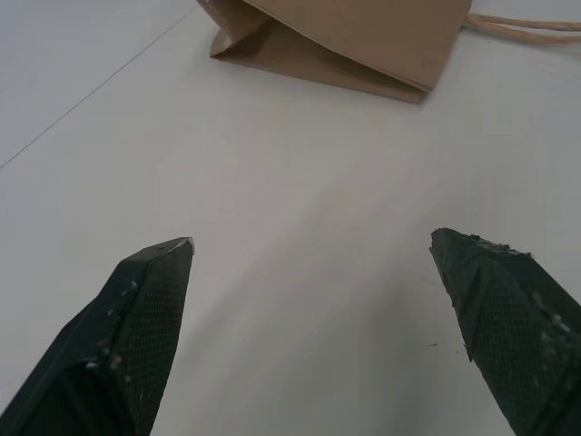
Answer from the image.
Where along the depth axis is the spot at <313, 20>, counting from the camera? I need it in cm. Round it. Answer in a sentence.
The depth of the spot at <313, 20> is 20 cm.
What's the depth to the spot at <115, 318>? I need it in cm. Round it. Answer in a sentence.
From the viewpoint of this photo, the spot at <115, 318> is 6 cm away.
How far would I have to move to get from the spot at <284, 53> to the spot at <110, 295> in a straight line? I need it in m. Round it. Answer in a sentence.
The real-world distance between the spot at <284, 53> and the spot at <110, 295> is approximately 0.22 m.
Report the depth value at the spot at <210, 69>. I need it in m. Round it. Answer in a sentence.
The camera is separated from the spot at <210, 69> by 0.27 m.
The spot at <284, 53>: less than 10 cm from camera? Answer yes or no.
No
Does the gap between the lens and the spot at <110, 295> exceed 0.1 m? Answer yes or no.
No
